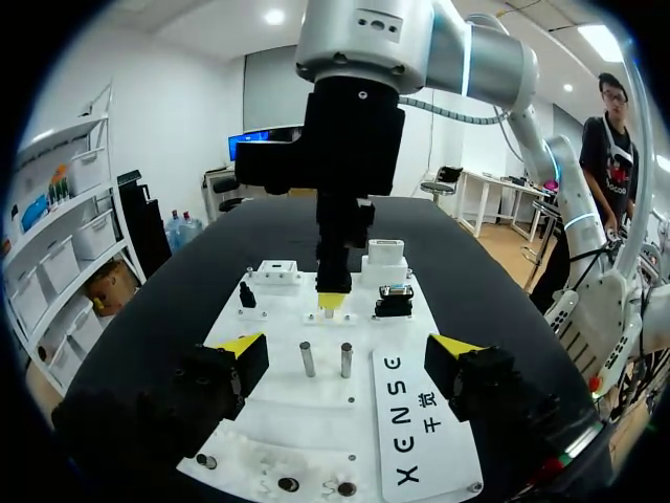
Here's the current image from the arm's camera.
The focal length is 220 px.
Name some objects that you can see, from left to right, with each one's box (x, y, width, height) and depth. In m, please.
1. plastic water bottle: [164, 210, 18, 44], 1.468 m
2. plastic water bottle: [179, 212, 23, 35], 1.537 m
3. computer monitor: [228, 131, 41, 30], 2.392 m
4. black plastic part: [240, 282, 16, 26], 0.222 m
5. metal peg: [299, 342, 16, 35], 0.150 m
6. metal peg: [341, 343, 12, 35], 0.147 m
7. white plastic block: [361, 256, 47, 32], 0.284 m
8. white plastic block: [368, 240, 36, 25], 0.275 m
9. white desk: [456, 170, 90, 72], 1.973 m

